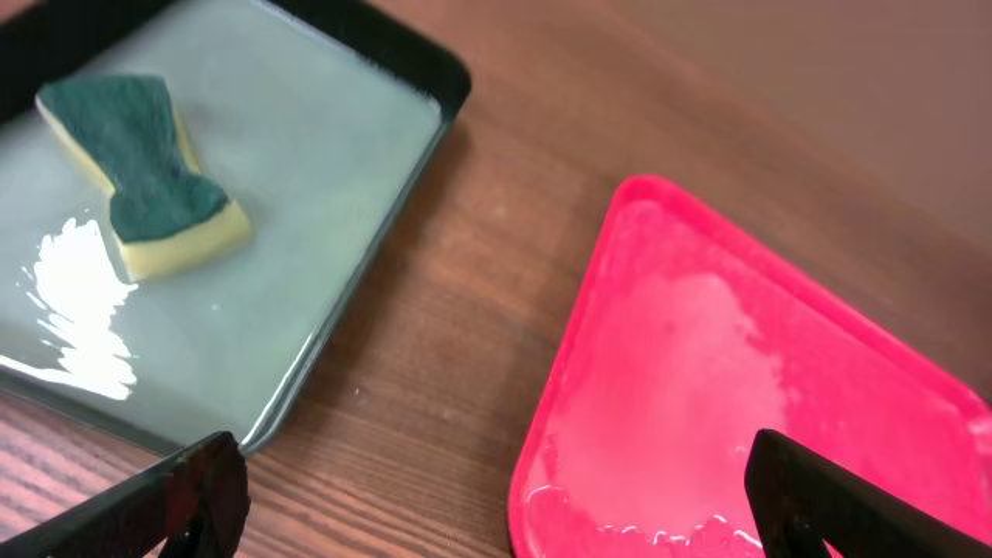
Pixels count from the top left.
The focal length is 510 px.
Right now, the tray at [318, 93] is 11.2in from the gripper tips.
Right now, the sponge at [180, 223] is 7.5in from the gripper tips.
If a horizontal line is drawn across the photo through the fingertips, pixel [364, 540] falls below it.
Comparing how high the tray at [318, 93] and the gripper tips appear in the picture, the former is higher.
